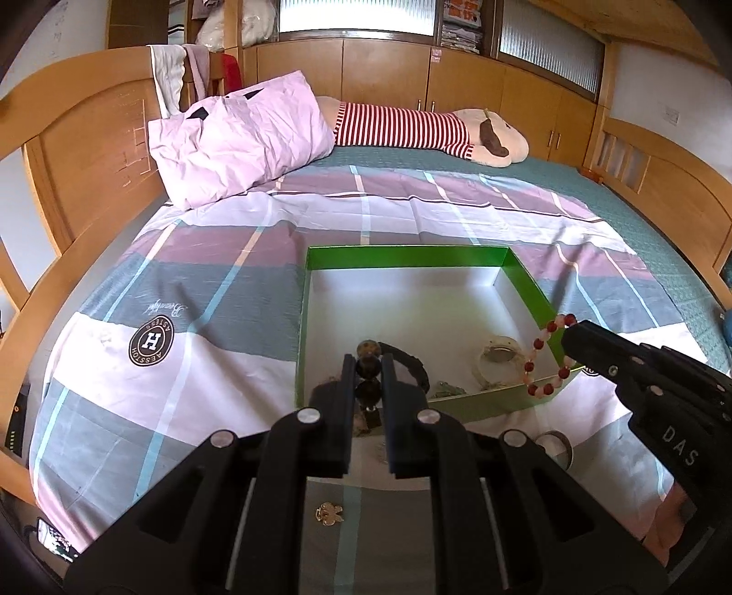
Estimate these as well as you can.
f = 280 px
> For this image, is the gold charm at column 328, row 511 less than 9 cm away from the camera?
no
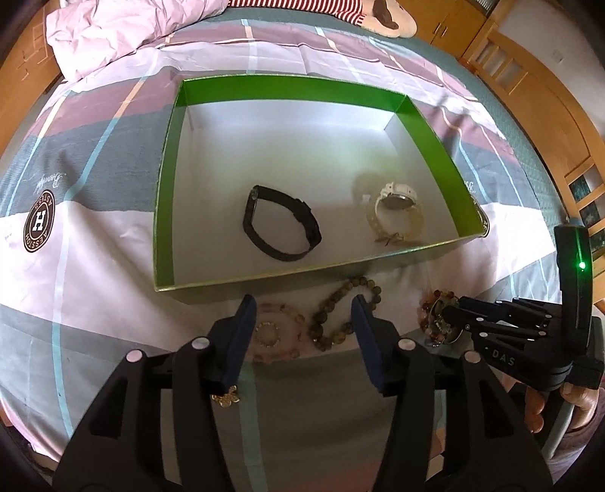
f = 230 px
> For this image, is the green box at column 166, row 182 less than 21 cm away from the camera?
yes
